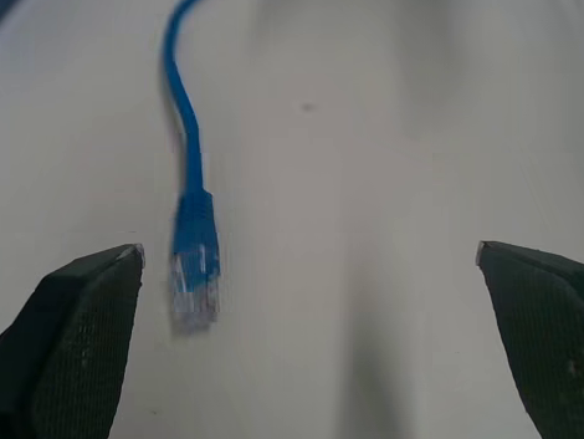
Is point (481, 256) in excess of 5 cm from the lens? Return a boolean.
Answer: True
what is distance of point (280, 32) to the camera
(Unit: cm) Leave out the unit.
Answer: 23.1
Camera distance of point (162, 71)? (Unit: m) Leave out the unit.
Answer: 0.205
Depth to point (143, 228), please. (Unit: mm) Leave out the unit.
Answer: 158
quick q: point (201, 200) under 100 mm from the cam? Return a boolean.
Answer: False
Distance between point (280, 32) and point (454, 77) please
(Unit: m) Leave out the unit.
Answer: 0.083
